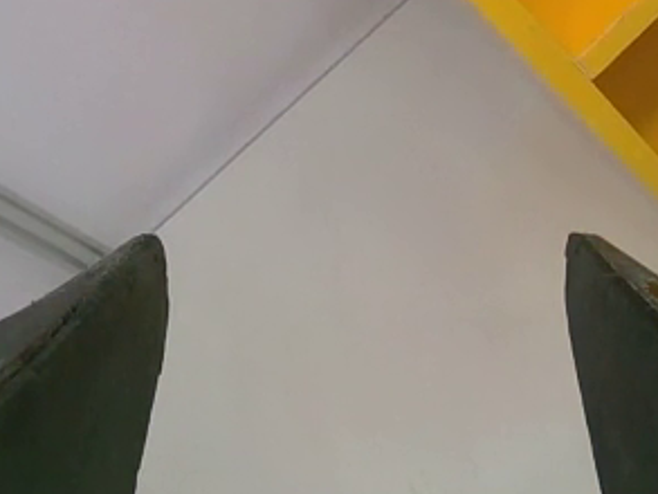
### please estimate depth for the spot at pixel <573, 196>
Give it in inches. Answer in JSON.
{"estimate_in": 21.2}

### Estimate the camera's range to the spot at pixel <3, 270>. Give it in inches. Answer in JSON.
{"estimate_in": 34.1}

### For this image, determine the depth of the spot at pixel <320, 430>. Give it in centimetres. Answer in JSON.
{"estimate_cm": 60.0}

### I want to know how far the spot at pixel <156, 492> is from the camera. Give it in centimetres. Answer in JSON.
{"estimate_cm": 70.3}

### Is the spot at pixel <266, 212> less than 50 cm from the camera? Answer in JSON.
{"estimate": false}

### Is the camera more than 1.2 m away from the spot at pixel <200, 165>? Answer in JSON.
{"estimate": false}

